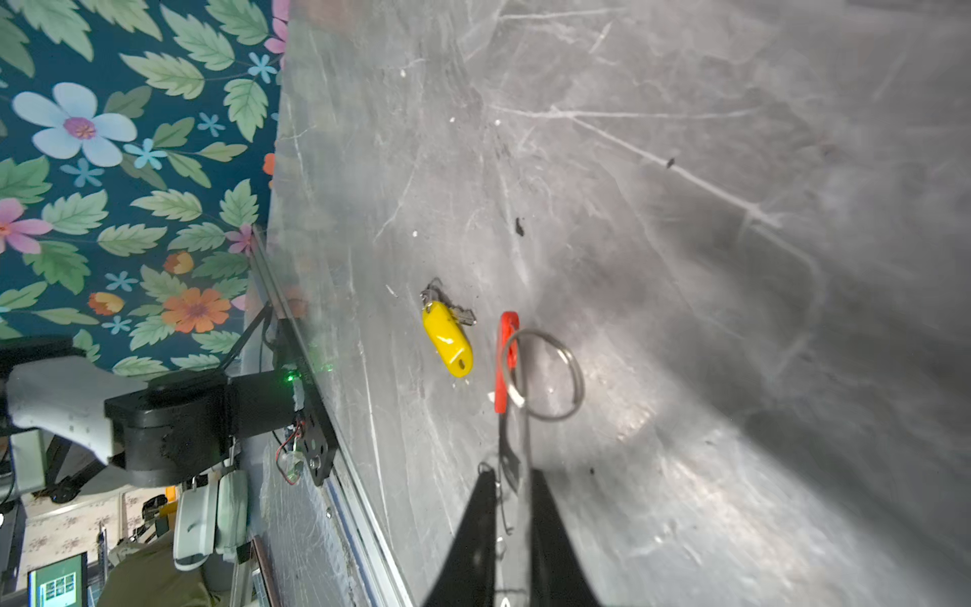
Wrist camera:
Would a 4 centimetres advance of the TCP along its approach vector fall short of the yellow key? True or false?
true
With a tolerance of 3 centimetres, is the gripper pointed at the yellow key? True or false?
false
